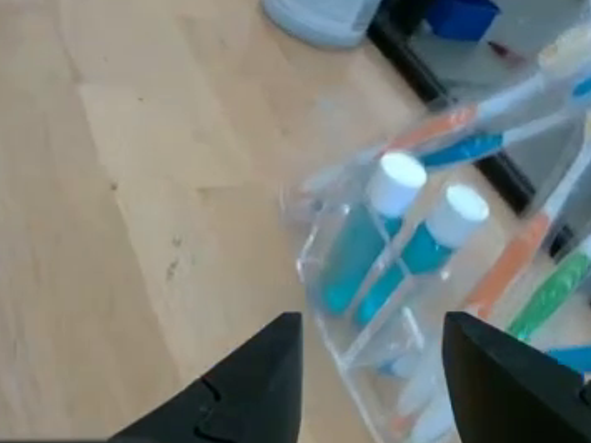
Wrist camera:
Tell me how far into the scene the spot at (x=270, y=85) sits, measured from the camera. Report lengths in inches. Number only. 16.9
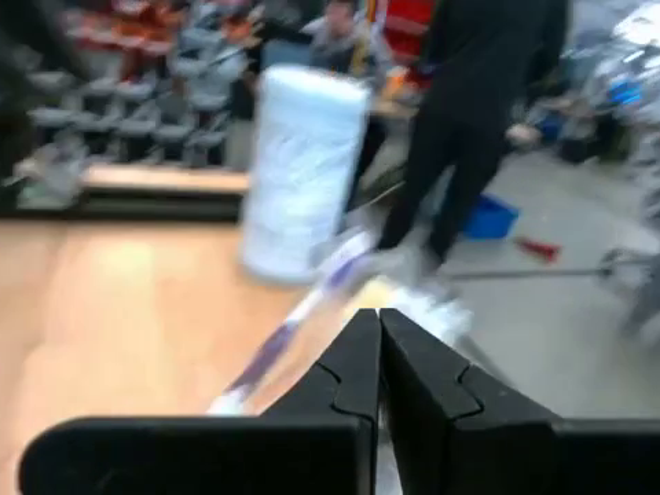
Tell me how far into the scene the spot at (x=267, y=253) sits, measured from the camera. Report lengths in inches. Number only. 18.4
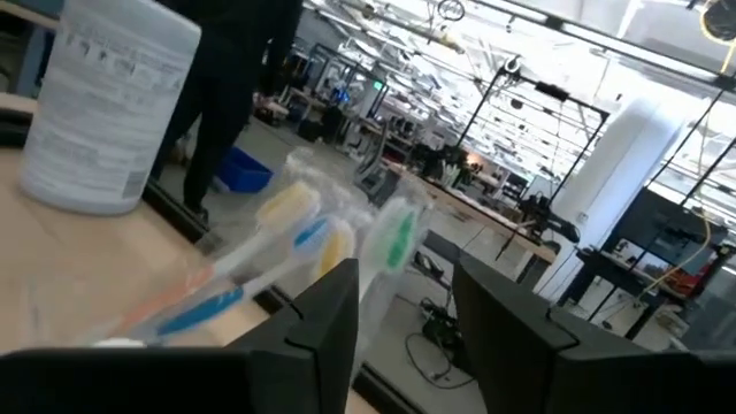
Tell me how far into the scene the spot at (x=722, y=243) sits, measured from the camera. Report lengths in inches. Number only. 89.0
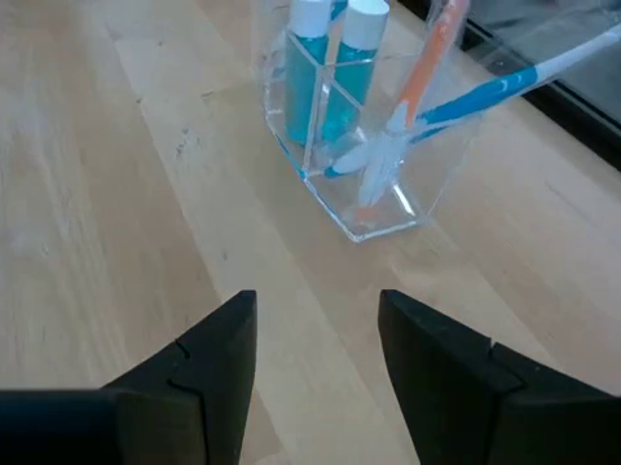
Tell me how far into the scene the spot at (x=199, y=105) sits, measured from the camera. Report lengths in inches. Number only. 12.0
